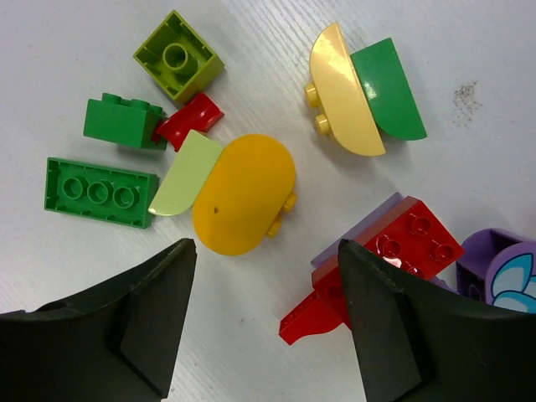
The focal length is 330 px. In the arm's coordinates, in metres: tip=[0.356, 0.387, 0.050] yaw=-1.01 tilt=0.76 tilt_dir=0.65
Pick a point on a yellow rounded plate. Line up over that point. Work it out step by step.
Yellow rounded plate: pixel (246, 190)
Where the gripper would land: (267, 240)
Gap right in the image ≈ -0.010 m
Gap up in the image ≈ 0.024 m
Image right, in the arm's axes = (cos(yaw), sin(yaw)) = (cos(-1.01), sin(-1.01)) = (0.532, -0.847)
Image up, in the arm's axes = (-sin(yaw), cos(yaw)) = (0.847, 0.532)
Move = gap right × image right + gap up × image up = -0.010 × (0.532, -0.847) + 0.024 × (0.847, 0.532) = (0.015, 0.021) m
Goal = tip + move = (0.356, 0.387) + (0.015, 0.021) = (0.371, 0.408) m
Distance to move = √(0.015² + 0.021²) = 0.026 m
Already lined up (within 0.02 m)? 0.026 ≥ 0.02, so no
